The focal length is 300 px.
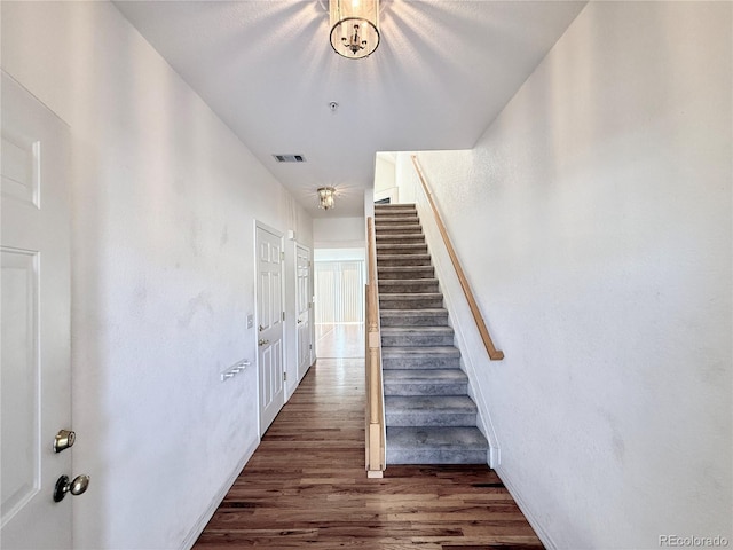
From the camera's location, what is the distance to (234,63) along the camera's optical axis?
4.96 ft

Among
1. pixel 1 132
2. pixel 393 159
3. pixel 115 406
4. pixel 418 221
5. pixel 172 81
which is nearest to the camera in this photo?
pixel 1 132

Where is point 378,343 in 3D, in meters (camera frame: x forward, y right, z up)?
(2.32, 0.09, -0.52)

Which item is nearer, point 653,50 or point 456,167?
point 653,50

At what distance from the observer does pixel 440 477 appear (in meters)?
2.18

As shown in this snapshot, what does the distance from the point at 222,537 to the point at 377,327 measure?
1.55 m

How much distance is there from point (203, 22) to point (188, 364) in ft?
5.29

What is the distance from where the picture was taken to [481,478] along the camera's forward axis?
2158 millimetres

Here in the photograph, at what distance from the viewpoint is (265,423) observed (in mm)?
2863

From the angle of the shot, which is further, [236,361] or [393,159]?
[393,159]

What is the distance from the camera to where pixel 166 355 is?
1471 mm

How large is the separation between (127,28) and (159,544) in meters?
2.27

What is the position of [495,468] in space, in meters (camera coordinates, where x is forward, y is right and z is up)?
(2.23, 0.95, -1.42)

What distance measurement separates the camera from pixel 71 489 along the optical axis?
0.85 metres

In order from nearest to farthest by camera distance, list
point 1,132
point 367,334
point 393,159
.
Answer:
point 1,132
point 367,334
point 393,159

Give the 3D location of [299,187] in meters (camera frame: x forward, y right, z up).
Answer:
(3.69, -0.81, 1.06)

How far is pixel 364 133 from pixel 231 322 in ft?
5.63

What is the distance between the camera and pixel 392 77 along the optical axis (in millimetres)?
1621

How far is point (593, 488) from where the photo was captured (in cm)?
125

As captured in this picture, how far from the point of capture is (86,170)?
3.50 feet

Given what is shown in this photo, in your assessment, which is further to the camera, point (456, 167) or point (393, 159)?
point (393, 159)

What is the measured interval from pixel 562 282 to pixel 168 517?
2.18 metres

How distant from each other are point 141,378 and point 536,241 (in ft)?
6.65
